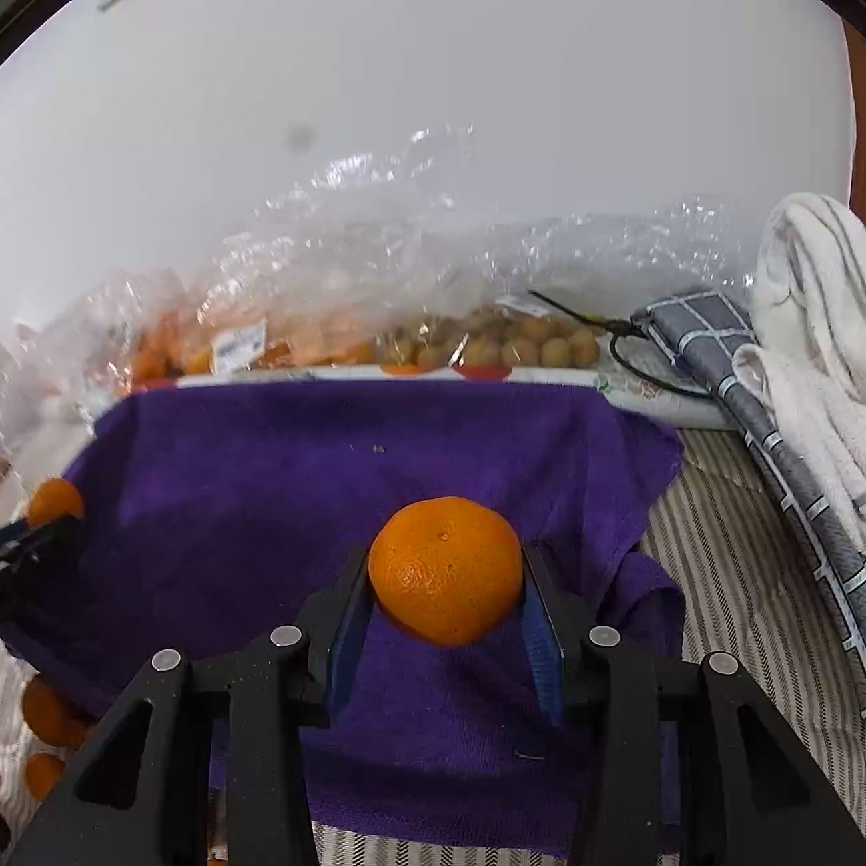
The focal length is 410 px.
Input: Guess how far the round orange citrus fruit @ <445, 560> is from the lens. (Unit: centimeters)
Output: I'd estimate 10.0cm.
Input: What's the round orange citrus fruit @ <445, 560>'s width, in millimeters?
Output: Just about 40mm.
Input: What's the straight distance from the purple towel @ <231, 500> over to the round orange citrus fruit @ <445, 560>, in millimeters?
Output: It's about 165mm.
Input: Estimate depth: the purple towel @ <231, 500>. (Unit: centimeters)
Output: Its depth is about 21.1cm.
